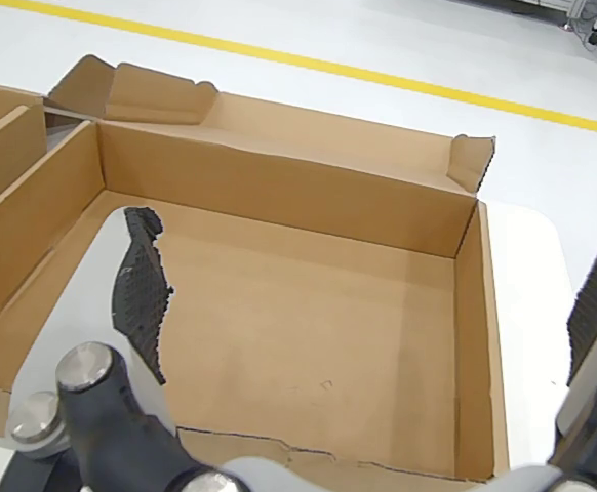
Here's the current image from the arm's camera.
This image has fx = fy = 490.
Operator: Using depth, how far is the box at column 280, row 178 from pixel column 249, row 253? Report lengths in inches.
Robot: 2.5
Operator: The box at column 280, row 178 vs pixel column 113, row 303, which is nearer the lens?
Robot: pixel column 113, row 303
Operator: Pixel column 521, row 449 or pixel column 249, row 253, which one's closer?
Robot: pixel column 521, row 449
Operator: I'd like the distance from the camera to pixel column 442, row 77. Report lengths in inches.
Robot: 76.1
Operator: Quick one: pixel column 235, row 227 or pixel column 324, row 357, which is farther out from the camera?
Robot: pixel column 235, row 227
